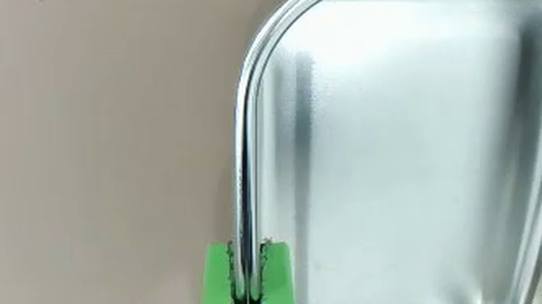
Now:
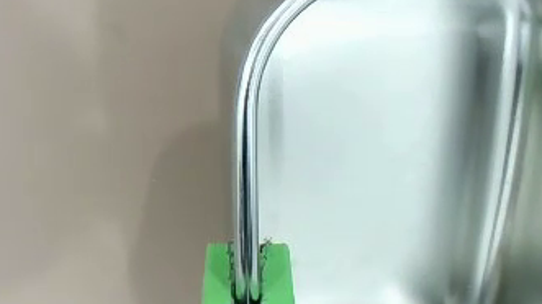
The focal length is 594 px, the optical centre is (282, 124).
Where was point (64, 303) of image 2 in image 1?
out of view
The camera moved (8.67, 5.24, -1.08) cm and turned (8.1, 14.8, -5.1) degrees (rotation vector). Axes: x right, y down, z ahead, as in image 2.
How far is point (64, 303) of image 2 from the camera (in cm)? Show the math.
In image 1: out of view, so can't triangulate
Depth by eye ≈ 23.4 cm
